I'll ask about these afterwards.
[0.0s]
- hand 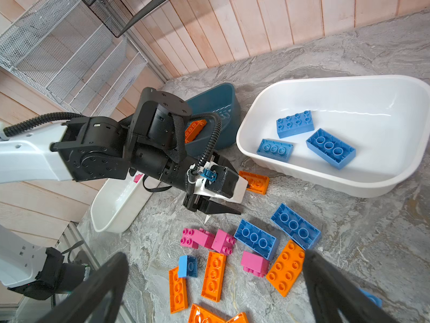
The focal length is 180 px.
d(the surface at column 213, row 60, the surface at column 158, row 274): 69.2 cm
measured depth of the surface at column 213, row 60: 70.9 cm
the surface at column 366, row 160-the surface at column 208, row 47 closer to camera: the surface at column 366, row 160
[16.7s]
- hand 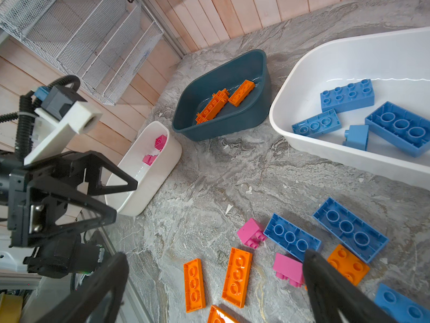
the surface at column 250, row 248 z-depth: 27.7 cm
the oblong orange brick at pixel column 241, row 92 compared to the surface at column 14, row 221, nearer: the surface at column 14, row 221
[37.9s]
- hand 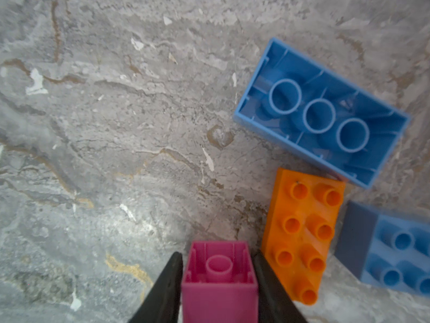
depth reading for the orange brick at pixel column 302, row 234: 9.4 cm
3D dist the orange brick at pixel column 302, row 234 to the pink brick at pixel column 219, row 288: 5.0 cm
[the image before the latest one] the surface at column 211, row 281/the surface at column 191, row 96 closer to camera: the surface at column 211, row 281
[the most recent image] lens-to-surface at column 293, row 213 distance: 9.3 cm
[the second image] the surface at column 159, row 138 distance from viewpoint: 54.3 cm
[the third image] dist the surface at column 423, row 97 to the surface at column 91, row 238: 19.6 cm
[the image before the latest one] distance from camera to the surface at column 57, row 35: 53.9 cm
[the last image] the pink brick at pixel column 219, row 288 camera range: 7.3 cm
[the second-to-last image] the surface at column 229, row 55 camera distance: 57.6 cm
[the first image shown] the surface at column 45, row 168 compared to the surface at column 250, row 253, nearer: the surface at column 45, row 168
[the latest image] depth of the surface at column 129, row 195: 10.4 cm
